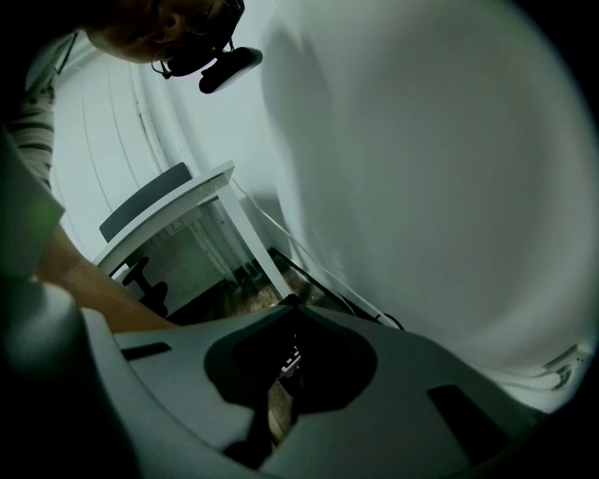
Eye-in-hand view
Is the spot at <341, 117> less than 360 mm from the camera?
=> Yes.
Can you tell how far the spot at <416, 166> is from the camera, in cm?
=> About 14.4 cm from the camera.
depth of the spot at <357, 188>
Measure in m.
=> 0.251 m or so.
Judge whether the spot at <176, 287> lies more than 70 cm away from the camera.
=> Yes.
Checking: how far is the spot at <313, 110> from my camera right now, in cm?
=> 21.5 cm from the camera.
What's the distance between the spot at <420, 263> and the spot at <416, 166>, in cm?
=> About 17.1 cm apart.
